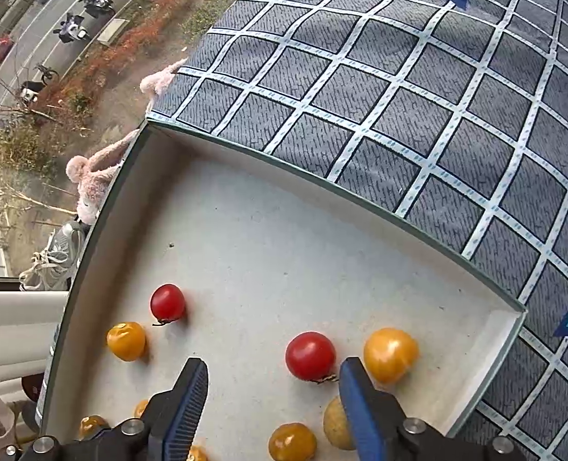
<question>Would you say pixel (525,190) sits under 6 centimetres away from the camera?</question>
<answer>No</answer>
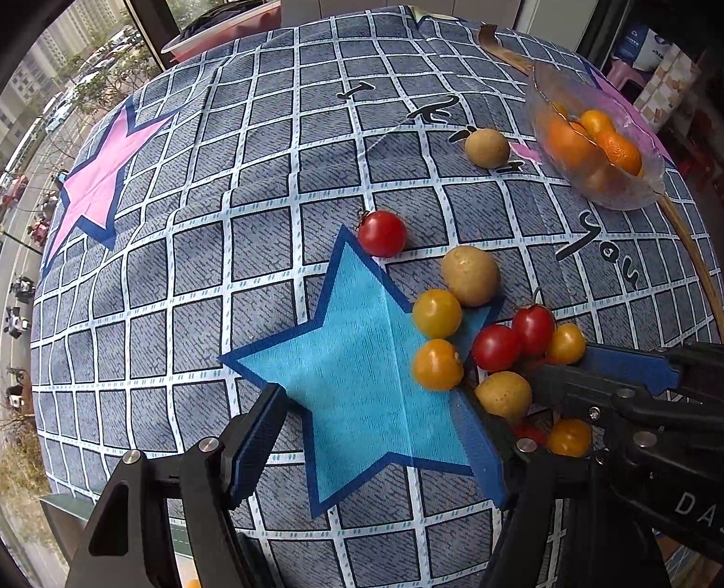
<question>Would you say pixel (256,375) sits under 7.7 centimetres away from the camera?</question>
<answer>No</answer>
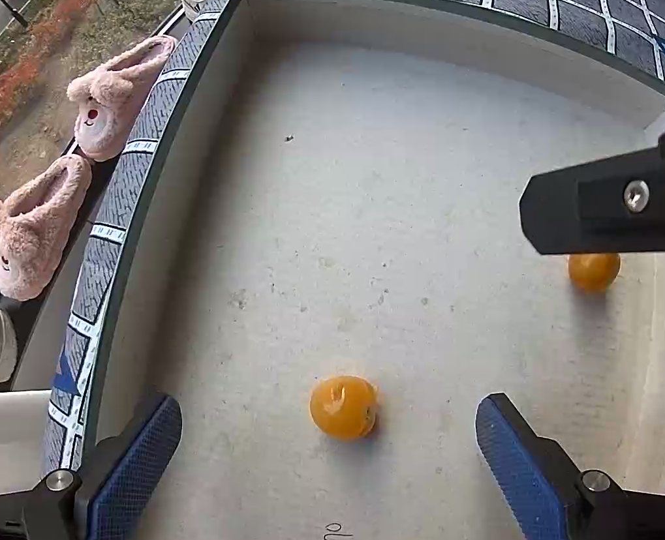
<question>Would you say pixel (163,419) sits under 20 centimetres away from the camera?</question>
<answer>Yes</answer>
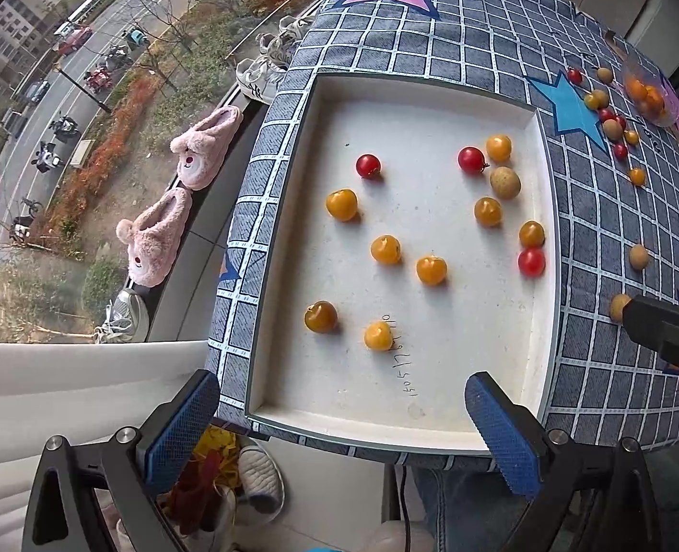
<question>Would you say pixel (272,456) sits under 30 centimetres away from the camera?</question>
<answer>No</answer>
